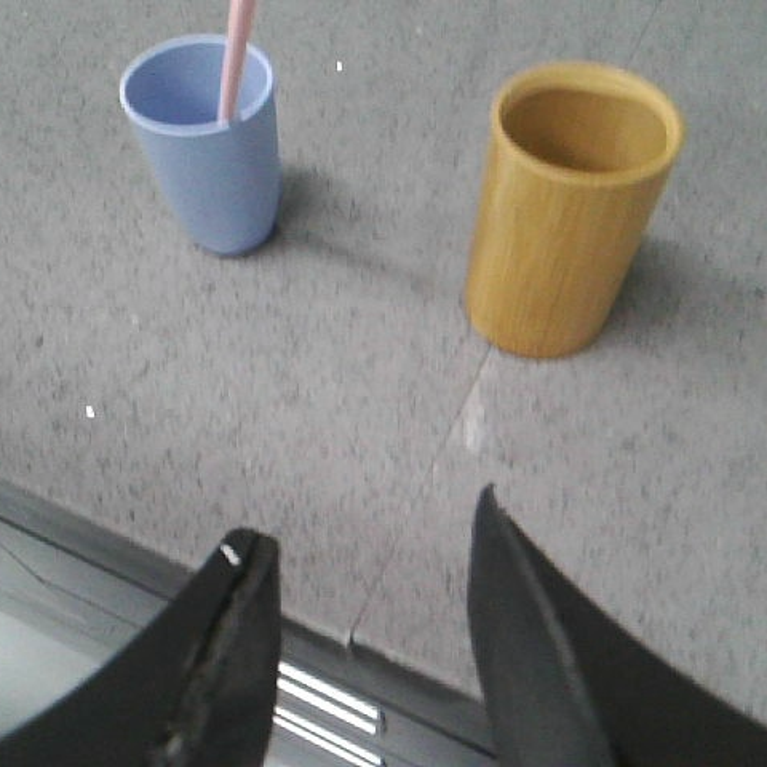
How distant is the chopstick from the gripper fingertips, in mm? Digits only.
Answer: 286
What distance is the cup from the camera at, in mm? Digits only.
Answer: 388
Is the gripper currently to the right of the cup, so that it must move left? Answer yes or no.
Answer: Yes
